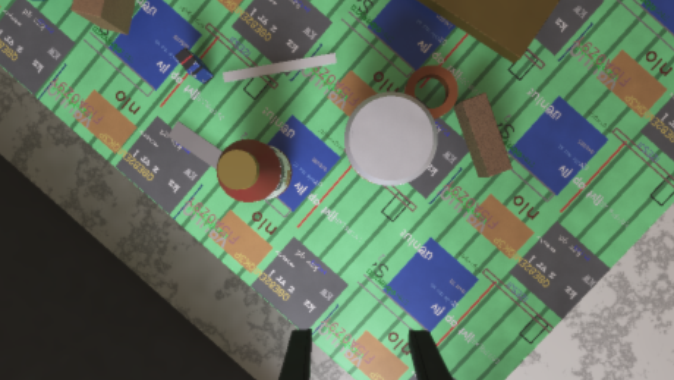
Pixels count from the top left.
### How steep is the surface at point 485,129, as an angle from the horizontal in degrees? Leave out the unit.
0

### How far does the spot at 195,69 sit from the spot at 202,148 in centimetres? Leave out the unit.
8.3

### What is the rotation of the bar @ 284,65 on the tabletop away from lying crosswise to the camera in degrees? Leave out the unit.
9

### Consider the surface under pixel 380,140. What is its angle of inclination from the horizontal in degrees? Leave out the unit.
0

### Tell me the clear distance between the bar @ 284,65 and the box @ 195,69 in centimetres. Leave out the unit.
0.9

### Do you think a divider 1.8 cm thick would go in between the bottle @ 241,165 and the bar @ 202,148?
Nope

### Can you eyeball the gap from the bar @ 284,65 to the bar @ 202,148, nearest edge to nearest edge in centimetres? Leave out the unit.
5.8

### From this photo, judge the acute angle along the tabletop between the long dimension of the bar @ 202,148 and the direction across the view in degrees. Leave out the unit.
34

